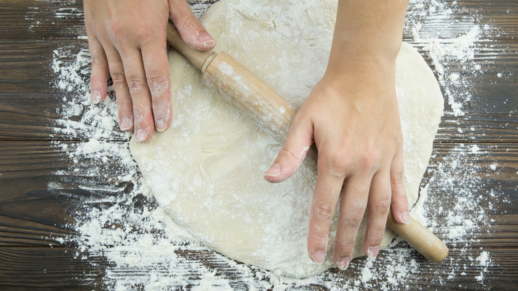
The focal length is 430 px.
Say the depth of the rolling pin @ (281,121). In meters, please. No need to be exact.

roughly 0.39 meters

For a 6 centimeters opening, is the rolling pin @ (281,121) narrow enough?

yes

